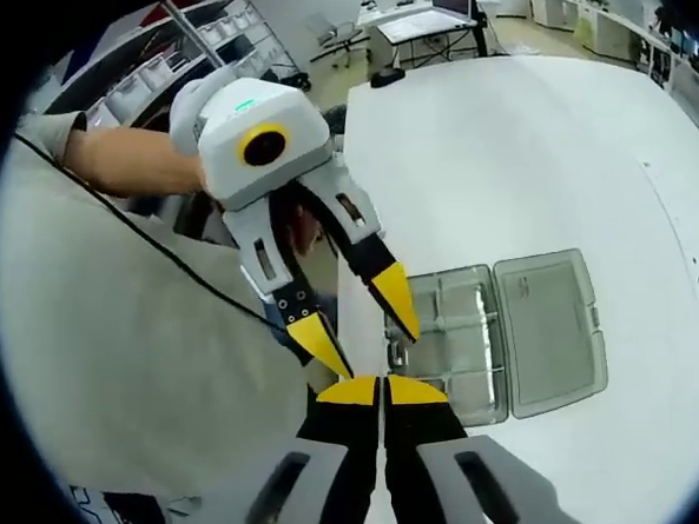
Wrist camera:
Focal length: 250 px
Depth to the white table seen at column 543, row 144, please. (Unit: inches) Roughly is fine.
The depth is 11 inches.
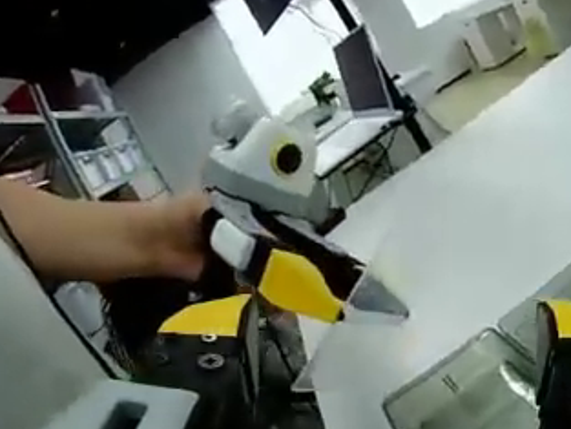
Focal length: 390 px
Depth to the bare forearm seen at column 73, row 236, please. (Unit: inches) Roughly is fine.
The depth is 12 inches.
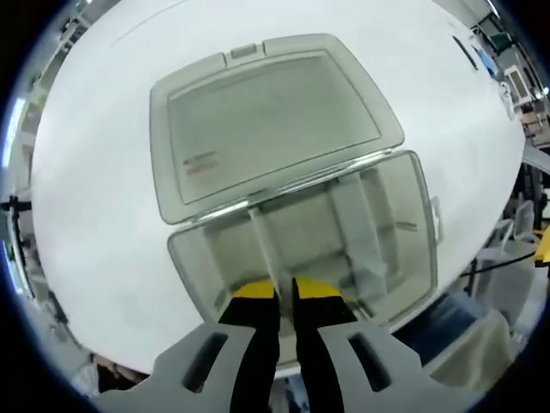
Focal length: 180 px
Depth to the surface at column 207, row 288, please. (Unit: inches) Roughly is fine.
The depth is 4 inches.
